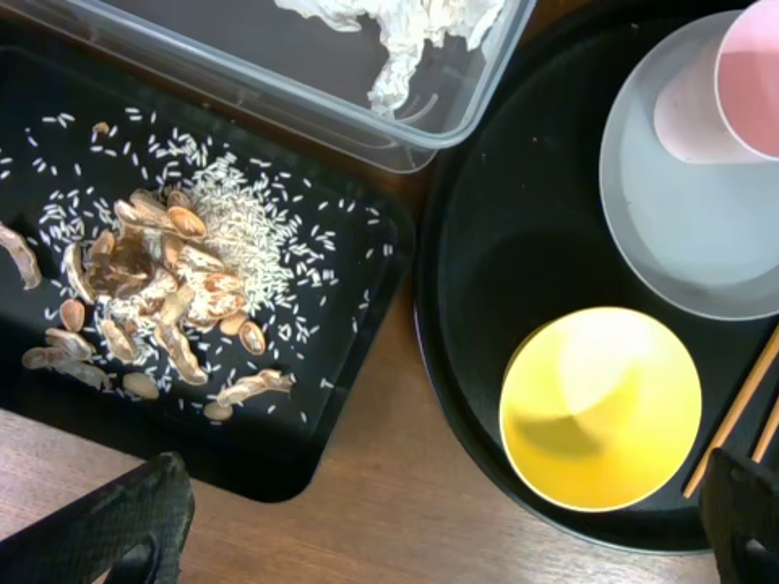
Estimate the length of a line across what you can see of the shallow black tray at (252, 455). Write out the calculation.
True size ≈ 19.5 cm
Edge pixels: (72, 431), (209, 112)
Size in the image = √((209 − 72)² + (431 − 112)²) = 347 px
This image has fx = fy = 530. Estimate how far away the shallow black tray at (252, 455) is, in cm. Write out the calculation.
Depth = focal length × true size ÷ size in the image = 530 × 19.5 ÷ 347 = 29.8 cm
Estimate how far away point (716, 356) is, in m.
0.355
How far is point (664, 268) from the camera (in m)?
0.342
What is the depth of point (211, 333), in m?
0.313
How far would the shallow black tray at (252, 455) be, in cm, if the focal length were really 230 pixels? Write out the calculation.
Depth = focal length × true size ÷ size in the image = 230 × 19.5 ÷ 347 = 12.9 cm
